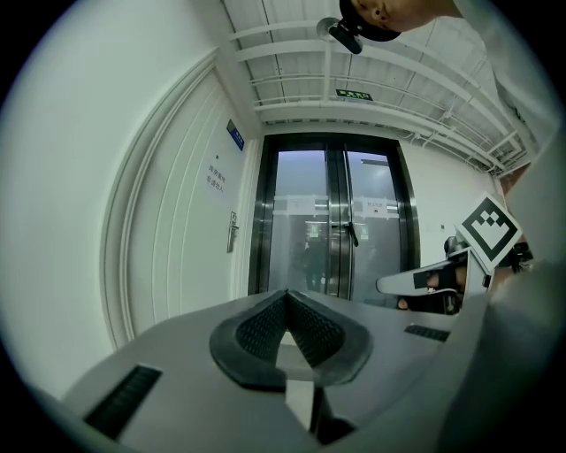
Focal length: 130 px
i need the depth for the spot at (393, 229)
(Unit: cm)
Roughly 129 cm.

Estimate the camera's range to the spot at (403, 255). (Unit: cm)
122 cm or so.

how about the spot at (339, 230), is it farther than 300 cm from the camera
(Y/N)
N

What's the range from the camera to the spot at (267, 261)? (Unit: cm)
Maybe 145 cm.

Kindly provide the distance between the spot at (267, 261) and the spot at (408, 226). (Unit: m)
Close to 1.71 m.

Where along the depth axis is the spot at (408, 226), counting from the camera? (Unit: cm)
Close to 125 cm.

